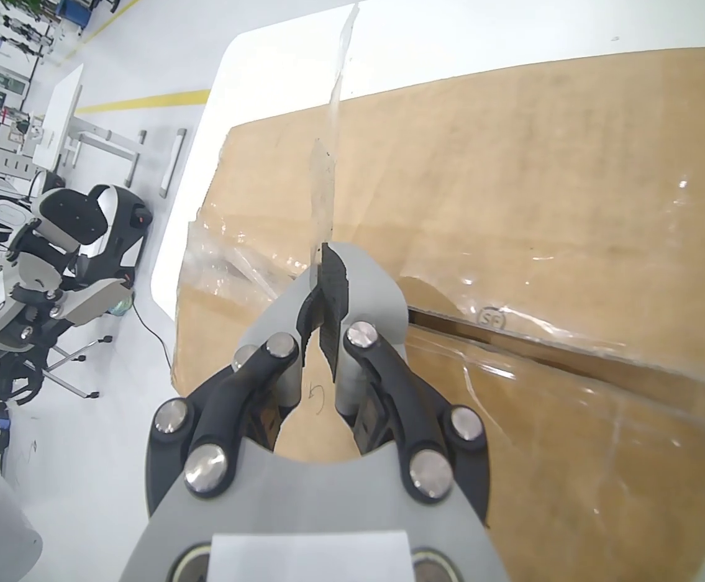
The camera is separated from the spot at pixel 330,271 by 11.1cm.
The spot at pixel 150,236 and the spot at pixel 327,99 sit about 200.7cm from each other.
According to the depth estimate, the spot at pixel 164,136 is 189.7cm from the camera.
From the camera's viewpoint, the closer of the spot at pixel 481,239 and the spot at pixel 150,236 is the spot at pixel 481,239.
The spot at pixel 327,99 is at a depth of 39.7cm.
